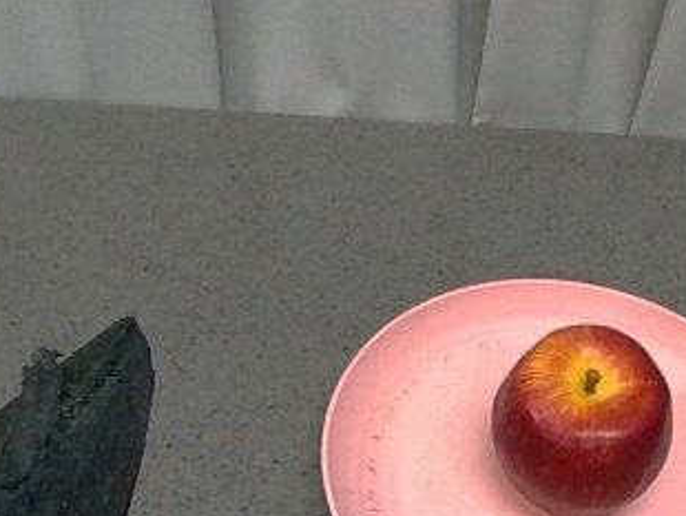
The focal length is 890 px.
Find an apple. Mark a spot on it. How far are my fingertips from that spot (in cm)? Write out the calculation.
Where the fingertips would meet: at (517, 347), depth ≈ 10.2 cm
Apple: at (585, 410), depth ≈ 37.0 cm
Forward = object depth − fingertip depth = 37.0 − 10.2 = 26.8 cm
Right of the fingertips ≈ 5.6 cm
Down from the fingertips ≈ 7.5 cm
Straight-line distance = √(forward² + right² + down²) = √(26.8² + 5.6² + 7.5²) = 28.4 cm
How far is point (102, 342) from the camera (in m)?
0.091
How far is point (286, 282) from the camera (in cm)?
54.0
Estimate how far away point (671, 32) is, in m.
0.648
